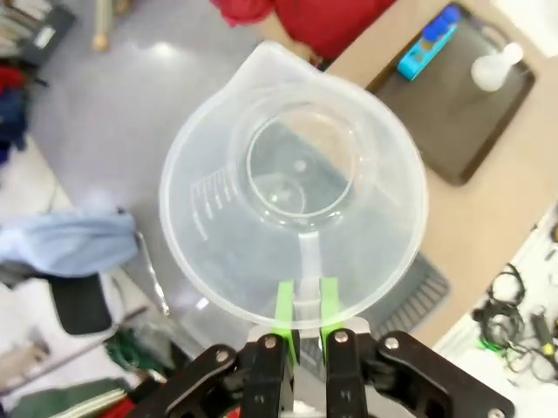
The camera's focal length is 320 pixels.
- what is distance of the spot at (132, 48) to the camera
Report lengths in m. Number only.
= 1.707
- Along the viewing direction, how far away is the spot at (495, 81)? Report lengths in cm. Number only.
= 53.3
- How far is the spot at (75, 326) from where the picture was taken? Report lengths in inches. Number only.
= 53.3
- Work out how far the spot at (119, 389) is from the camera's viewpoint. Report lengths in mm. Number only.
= 991
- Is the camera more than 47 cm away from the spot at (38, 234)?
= yes
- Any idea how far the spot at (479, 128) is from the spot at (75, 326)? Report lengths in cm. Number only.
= 187.9
